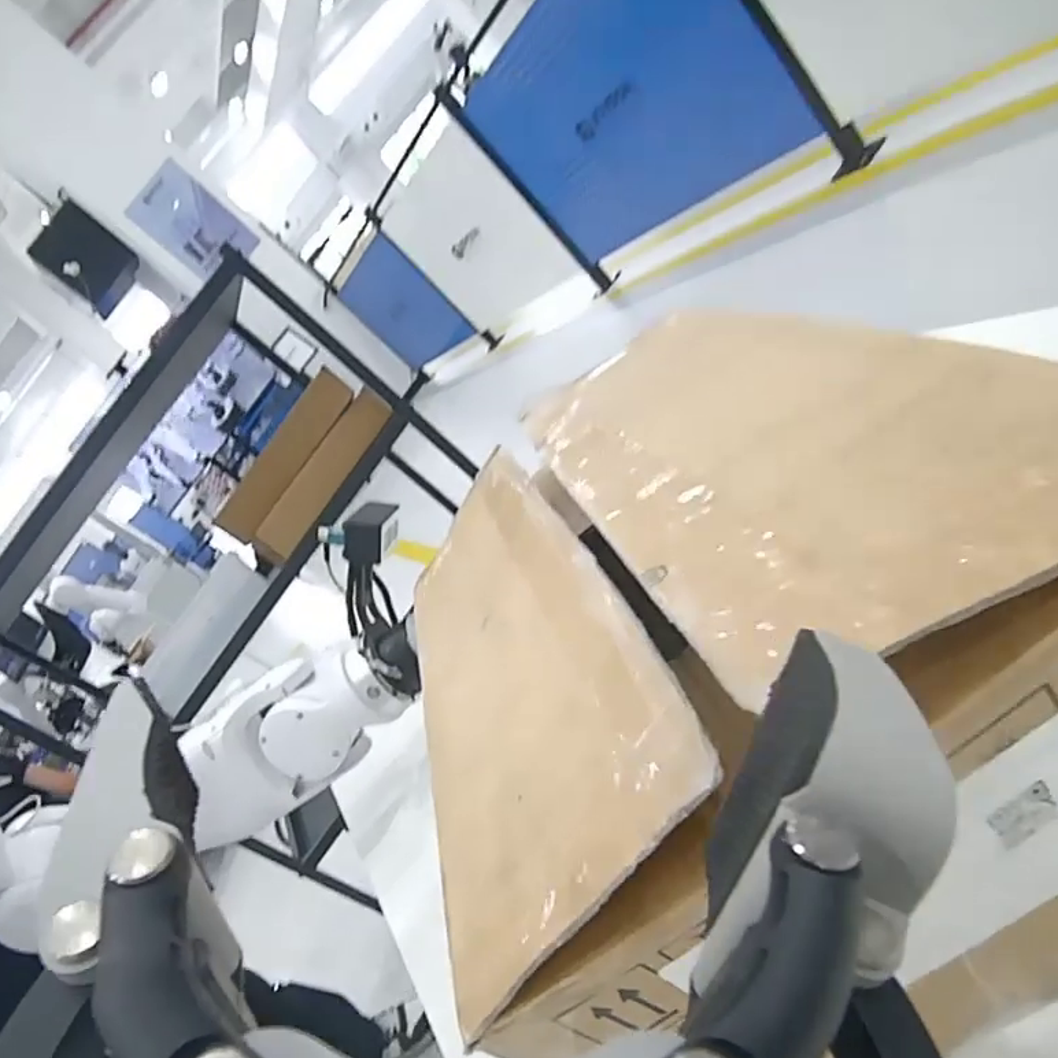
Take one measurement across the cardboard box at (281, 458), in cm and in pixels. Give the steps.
True size ~ 29.3 cm
Edge pixels: (231, 533), (338, 377)
Size in pixels = sqrt((338 - 231)**2 + (533 - 377)**2) = 189 px
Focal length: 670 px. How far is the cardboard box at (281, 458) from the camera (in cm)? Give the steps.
Distance from the camera = focal length * true size / size in pixels = 670 * 29.3 / 189 = 103.9 cm
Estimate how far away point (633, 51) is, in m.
1.991
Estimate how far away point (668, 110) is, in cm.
211.8
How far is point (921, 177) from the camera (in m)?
1.686
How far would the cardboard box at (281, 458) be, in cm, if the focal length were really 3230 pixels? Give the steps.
Distance from the camera = focal length * true size / size in pixels = 3230 * 29.3 / 189 = 500.7 cm
